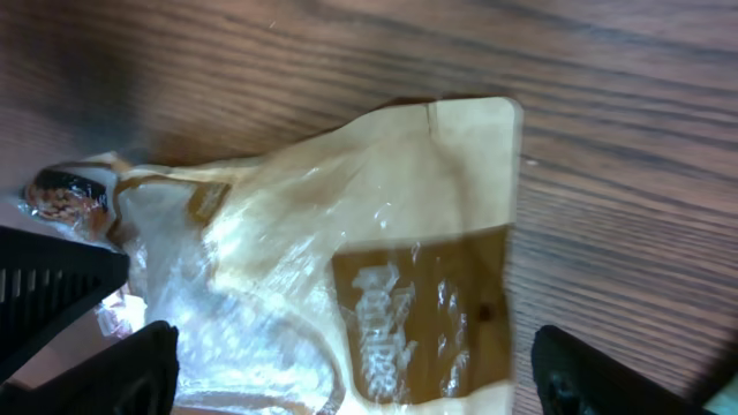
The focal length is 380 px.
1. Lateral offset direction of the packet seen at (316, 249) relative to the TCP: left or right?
Left
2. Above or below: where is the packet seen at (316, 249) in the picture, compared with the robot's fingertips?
Above
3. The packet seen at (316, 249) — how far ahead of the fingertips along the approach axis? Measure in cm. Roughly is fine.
Around 6 cm
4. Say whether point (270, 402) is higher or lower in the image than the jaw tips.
Lower
